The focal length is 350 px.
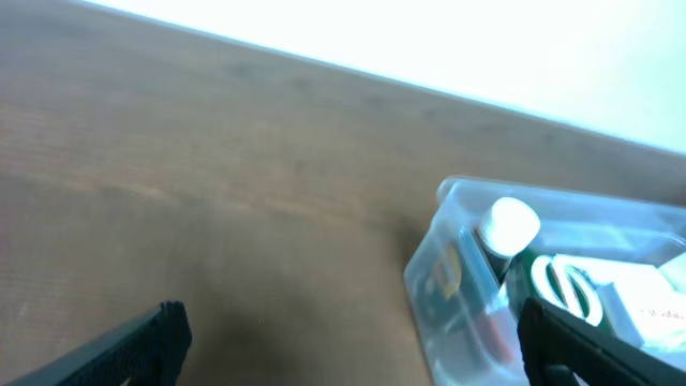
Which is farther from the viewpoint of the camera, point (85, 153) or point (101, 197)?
point (85, 153)

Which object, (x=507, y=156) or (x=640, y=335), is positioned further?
(x=507, y=156)

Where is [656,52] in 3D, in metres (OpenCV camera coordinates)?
(0.535, -0.243, 0.594)

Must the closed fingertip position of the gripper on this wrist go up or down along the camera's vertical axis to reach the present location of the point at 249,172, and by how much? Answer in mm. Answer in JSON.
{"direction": "up", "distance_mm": 54}

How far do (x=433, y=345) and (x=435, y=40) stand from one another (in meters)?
0.47

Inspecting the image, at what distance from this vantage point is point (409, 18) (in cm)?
52.1

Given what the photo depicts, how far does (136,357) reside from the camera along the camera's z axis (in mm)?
74

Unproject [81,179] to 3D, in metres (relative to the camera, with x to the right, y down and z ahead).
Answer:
(-0.211, -0.011, 0.275)

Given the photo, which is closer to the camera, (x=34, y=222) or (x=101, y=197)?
(x=34, y=222)

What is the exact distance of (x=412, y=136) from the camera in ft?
1.57

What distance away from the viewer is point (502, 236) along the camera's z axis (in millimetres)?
212

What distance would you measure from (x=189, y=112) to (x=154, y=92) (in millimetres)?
47

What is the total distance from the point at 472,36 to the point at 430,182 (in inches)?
11.39

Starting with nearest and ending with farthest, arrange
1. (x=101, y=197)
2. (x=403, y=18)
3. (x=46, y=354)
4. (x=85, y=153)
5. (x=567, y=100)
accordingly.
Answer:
(x=46, y=354), (x=101, y=197), (x=85, y=153), (x=403, y=18), (x=567, y=100)

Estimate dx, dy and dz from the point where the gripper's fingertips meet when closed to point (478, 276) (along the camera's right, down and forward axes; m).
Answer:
(0.080, 0.015, 0.111)

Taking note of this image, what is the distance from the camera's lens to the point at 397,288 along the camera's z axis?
0.956ft

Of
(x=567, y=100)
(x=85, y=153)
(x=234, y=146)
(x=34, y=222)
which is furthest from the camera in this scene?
(x=567, y=100)

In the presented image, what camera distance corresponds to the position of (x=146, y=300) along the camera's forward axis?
22.3cm

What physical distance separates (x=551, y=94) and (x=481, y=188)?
506 millimetres

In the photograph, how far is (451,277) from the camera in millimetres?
230

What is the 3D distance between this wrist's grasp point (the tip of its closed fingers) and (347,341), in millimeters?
166

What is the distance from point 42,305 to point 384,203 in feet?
0.91

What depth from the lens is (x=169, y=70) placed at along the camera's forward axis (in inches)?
16.46

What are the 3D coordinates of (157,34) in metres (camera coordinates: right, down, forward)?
(-0.256, -0.215, 0.468)

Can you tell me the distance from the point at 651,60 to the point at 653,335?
563 mm

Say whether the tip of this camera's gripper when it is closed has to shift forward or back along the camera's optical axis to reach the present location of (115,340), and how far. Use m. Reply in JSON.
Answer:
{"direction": "back", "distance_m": 0.026}

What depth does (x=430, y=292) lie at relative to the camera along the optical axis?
0.26 m
